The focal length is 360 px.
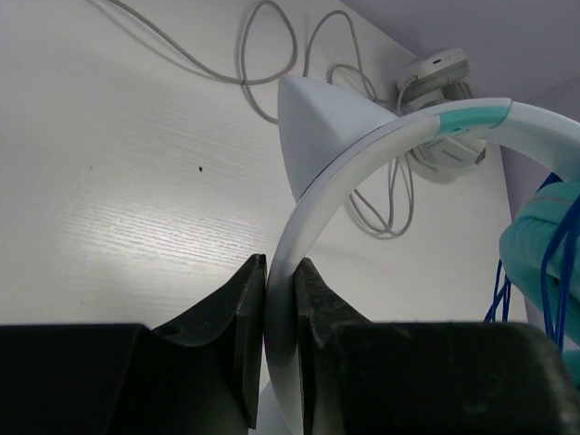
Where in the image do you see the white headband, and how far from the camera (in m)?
(366, 153), 0.120 m

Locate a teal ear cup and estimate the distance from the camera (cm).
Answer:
(542, 264), 13.1 cm

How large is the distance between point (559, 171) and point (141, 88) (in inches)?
12.01

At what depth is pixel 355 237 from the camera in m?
0.424

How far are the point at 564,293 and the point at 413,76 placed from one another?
0.427 m

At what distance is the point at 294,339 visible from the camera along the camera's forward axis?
0.416ft

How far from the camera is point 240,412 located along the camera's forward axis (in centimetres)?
7.9

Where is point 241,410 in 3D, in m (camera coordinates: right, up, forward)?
(-0.011, -0.043, 0.080)

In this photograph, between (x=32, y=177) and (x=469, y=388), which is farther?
(x=32, y=177)

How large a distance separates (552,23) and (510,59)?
0.080 metres

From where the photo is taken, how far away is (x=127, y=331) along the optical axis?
35 millimetres

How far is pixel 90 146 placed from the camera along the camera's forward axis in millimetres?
277

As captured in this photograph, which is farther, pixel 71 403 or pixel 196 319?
pixel 196 319

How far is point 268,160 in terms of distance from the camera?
1.232ft

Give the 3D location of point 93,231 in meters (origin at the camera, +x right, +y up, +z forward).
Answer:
(-0.143, -0.010, 0.264)

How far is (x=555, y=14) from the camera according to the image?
54.5 centimetres

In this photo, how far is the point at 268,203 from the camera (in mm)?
362

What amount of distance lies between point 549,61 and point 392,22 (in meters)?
0.307
